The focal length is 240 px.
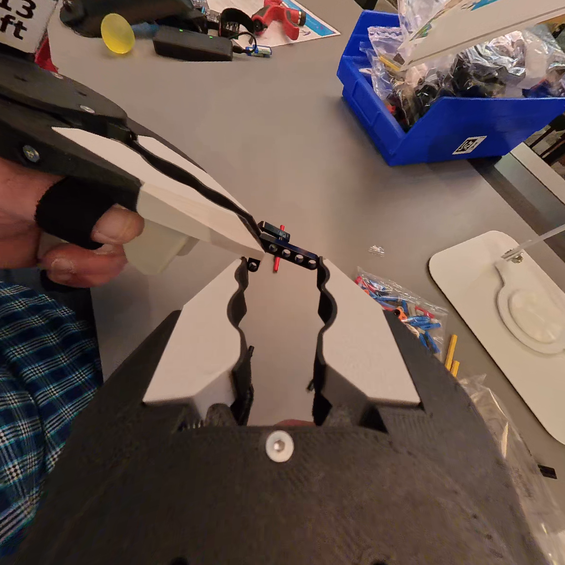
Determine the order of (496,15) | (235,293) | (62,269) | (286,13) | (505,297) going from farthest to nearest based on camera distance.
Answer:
1. (286,13)
2. (505,297)
3. (496,15)
4. (62,269)
5. (235,293)

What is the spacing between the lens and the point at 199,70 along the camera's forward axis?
15.34 inches

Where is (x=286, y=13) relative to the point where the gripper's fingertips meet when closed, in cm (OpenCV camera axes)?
(0.8, -57.1, 36.5)

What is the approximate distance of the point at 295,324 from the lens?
23.5cm

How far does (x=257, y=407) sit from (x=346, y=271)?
0.168m

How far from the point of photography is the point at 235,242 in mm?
123

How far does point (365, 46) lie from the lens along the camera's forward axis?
375 millimetres

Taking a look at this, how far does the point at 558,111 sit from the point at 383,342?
54.7cm

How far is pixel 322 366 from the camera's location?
7.2cm

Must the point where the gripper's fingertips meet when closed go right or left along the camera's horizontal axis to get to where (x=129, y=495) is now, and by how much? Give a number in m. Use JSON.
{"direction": "left", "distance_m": 0.028}

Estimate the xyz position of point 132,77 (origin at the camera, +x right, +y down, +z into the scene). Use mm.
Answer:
(-227, -311, 360)

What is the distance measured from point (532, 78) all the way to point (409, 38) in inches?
6.82

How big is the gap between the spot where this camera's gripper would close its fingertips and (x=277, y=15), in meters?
0.705

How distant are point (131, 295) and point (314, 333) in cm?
17.7

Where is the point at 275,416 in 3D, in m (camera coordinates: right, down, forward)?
(-0.006, 0.112, 0.198)

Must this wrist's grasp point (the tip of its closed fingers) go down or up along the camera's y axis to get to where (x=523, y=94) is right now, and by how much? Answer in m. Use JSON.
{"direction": "up", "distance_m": 0.245}

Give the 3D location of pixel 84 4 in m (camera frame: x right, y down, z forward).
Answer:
(-0.337, -0.472, 0.403)

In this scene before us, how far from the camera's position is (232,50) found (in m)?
0.439

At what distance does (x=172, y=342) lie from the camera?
0.254ft

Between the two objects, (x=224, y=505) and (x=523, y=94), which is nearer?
(x=224, y=505)

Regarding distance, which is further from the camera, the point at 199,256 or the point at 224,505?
the point at 199,256

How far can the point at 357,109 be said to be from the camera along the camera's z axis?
1.277ft

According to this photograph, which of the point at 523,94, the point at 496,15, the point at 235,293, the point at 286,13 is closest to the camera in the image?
the point at 235,293

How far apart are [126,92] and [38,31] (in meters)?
0.285

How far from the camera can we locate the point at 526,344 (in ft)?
0.859

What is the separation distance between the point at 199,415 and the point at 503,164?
0.607 m

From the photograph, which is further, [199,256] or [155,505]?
[199,256]
